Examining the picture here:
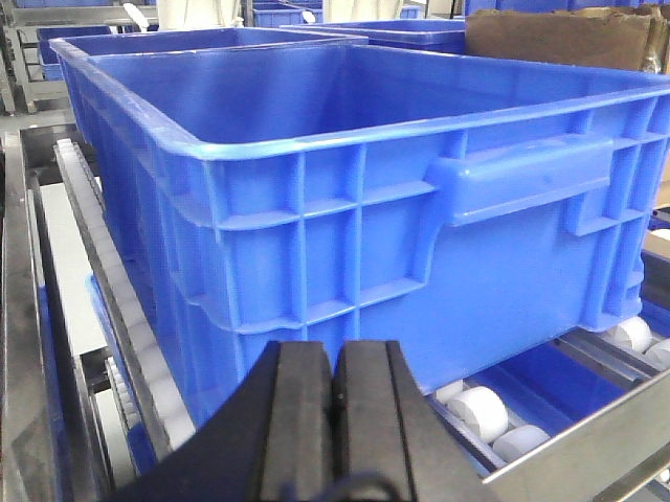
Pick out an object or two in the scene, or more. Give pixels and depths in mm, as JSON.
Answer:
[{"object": "large blue bin", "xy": [366, 177], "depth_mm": 222}, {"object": "brown cardboard box", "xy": [565, 36], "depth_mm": 536}]

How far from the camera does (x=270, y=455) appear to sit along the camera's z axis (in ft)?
0.251

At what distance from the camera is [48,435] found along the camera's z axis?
0.265 meters

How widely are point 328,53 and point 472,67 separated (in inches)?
9.12

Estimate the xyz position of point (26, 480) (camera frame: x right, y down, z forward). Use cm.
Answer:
(-13.5, 11.5, 23.8)

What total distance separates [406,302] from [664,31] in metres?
0.397

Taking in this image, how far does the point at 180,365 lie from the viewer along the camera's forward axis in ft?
1.004

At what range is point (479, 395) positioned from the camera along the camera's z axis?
0.362 metres

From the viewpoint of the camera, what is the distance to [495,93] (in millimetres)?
433

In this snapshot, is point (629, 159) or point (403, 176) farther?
point (629, 159)

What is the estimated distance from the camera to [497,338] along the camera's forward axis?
0.317 meters

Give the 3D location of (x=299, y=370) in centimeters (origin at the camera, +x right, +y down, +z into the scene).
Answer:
(-0.4, 2.6, 9.7)

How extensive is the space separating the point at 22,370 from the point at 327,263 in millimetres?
208

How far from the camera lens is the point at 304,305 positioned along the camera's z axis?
0.745 feet

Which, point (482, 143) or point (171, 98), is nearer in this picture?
point (482, 143)

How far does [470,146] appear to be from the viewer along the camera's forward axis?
239 millimetres

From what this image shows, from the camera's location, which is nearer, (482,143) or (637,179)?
(482,143)
